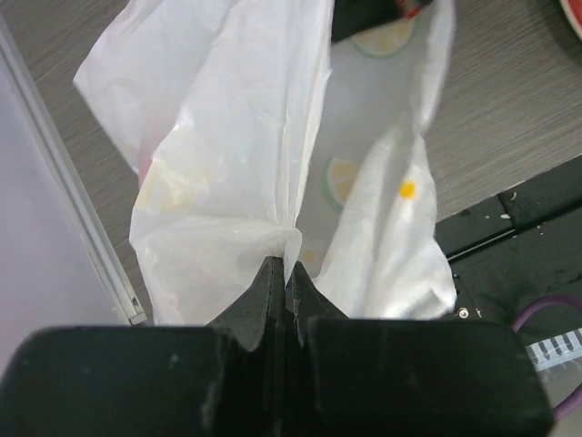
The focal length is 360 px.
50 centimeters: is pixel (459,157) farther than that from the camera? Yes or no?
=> No.
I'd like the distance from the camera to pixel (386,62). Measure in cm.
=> 34.8 centimeters.
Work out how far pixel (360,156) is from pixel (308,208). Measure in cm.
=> Somewhere around 7.4 centimeters.
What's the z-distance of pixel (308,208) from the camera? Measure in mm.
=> I'd say 372 millimeters.
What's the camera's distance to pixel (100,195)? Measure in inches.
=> I'd estimate 16.7 inches.
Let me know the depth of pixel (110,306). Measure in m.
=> 0.474 meters or so.
